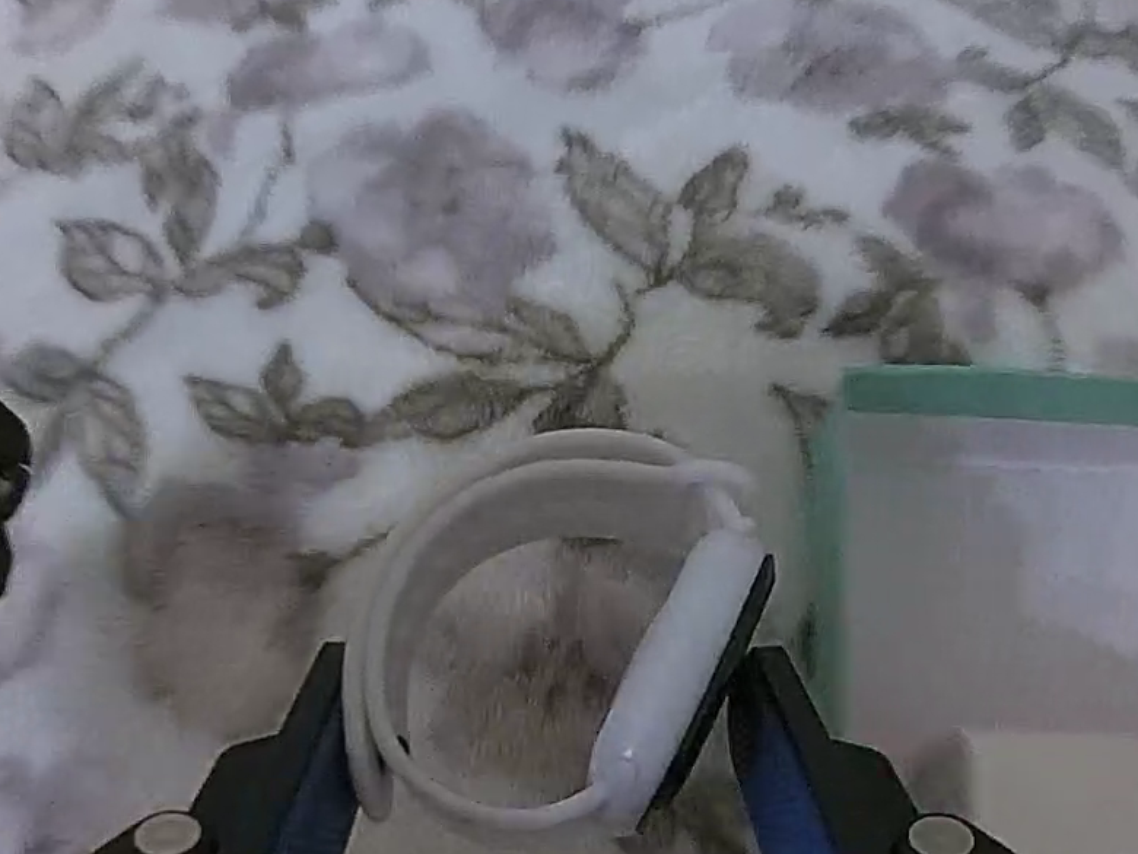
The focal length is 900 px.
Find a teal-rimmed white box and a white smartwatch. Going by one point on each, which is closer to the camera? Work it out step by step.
Teal-rimmed white box: pixel (1033, 410), depth ≈ 17.1 cm
White smartwatch: pixel (579, 483), depth ≈ 11.9 cm
Compare the depths: 11.9 < 17.1
Closer: white smartwatch
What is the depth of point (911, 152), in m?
0.230
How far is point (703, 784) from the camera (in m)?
0.161
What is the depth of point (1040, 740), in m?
0.121
